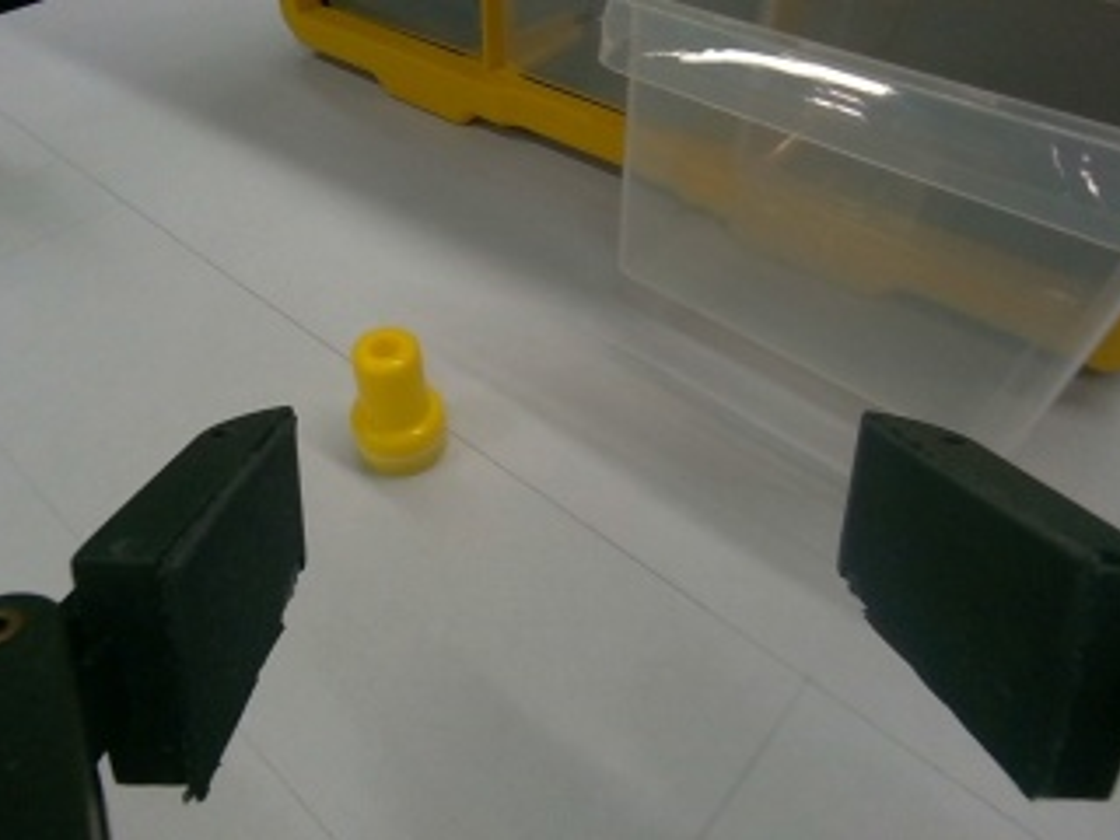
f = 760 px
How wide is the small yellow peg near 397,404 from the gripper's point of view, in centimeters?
Roughly 2.4 centimeters

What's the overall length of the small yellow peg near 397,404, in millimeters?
Roughly 41 millimeters

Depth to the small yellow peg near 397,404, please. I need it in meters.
Roughly 0.196 meters

